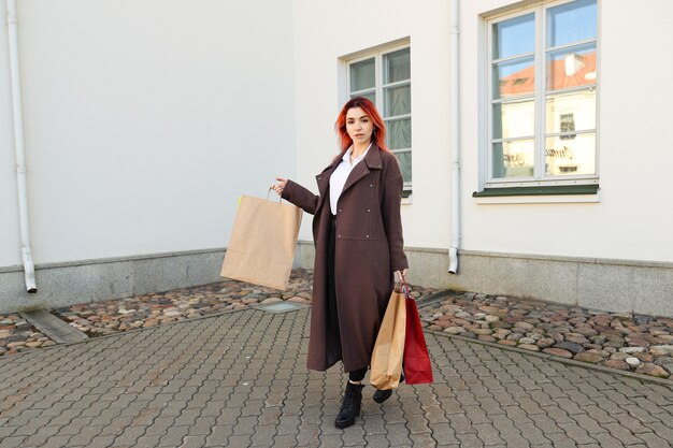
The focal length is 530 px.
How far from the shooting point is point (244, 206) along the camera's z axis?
10.8ft

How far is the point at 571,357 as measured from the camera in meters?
4.16

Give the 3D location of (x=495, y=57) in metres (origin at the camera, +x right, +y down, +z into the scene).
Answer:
(1.96, -2.06, 6.48)

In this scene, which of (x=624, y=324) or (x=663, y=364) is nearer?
(x=663, y=364)

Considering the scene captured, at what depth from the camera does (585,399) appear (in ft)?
11.0

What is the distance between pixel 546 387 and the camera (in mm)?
3590

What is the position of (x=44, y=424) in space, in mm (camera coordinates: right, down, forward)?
(-1778, 1225, 3199)

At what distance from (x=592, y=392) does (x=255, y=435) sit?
86.9 inches

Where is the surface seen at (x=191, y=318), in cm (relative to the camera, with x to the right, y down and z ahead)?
(-162, 106, 587)

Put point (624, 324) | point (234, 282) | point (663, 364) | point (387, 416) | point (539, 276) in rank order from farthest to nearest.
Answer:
point (234, 282)
point (539, 276)
point (624, 324)
point (663, 364)
point (387, 416)

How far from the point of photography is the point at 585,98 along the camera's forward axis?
18.7 feet

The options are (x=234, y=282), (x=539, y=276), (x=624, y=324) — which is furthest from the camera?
(x=234, y=282)

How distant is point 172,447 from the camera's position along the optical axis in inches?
113

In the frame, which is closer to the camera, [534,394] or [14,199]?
[534,394]

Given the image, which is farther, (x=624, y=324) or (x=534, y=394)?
(x=624, y=324)

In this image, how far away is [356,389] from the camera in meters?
3.15

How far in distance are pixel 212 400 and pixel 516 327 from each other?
2.96 meters

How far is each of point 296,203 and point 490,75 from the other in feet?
13.9

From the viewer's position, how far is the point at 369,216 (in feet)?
9.96

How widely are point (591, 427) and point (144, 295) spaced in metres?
5.77

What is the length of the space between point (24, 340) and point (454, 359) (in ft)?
13.4

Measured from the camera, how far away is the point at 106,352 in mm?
4652

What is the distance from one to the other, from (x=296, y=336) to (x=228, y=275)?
1.98 m
